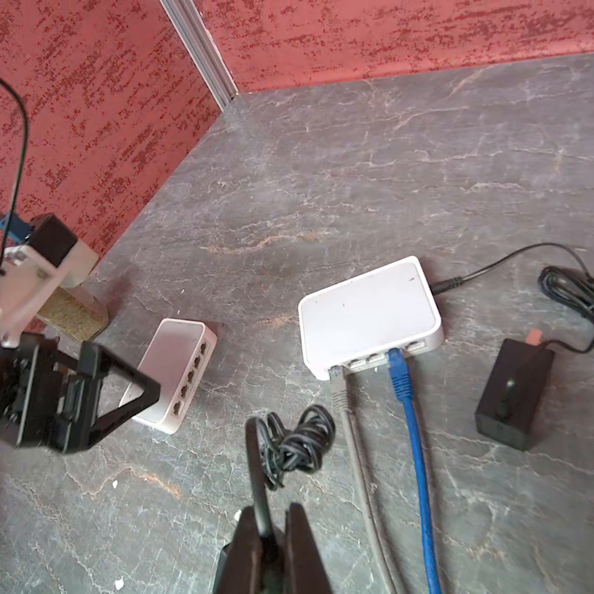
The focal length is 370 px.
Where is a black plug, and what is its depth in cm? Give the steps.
Pixel: (507, 407)
Edges: (500, 442), (525, 343)
Apparent span = √((525 − 500)² + (442 − 343)²) = 102 px
Actual span ≈ 5.5 cm
Depth = focal length × actual span ÷ apparent span = 370 × 5.5 ÷ 102 = 20.0 cm
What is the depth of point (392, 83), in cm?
46.9
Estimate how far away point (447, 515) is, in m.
0.216
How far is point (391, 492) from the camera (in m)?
0.237
